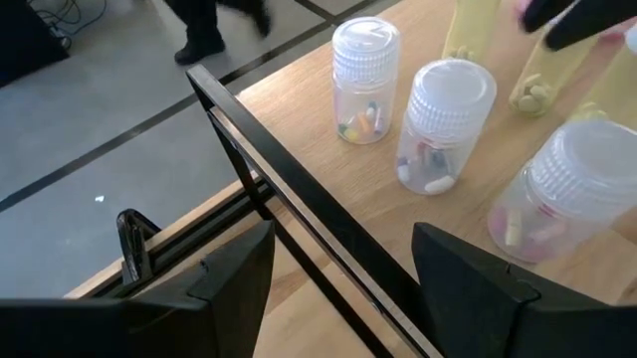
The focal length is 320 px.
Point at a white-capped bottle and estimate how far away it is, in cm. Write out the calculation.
Position in the image: (365, 40)
Edge pixels: (333, 80), (395, 80)
Apparent span = 395 - 333 = 62 px
Actual span ≈ 3.1 cm
Distance = focal length · actual span / apparent span = 320 · 3.1 / 62 = 16.0 cm
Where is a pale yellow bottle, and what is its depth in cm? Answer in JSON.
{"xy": [609, 102], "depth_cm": 16.1}
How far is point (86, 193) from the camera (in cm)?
138.2
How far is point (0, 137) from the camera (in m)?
1.614
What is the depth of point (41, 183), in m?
1.432
